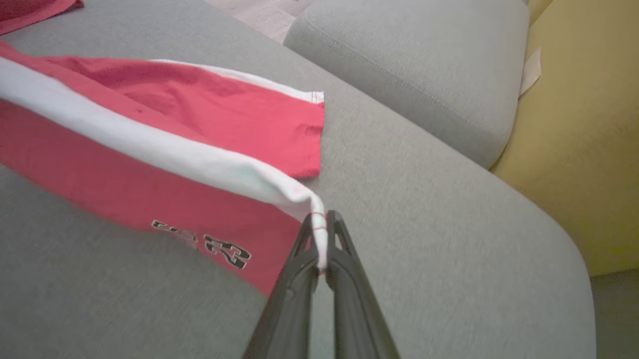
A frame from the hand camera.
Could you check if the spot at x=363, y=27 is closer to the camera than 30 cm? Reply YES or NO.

NO

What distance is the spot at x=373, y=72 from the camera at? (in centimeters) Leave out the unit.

52.3

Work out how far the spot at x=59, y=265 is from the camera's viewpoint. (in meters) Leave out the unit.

0.198

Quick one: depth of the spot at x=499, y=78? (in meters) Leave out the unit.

0.609

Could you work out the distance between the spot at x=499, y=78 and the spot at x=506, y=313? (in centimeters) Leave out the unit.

60.7

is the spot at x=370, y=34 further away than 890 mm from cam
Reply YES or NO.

NO

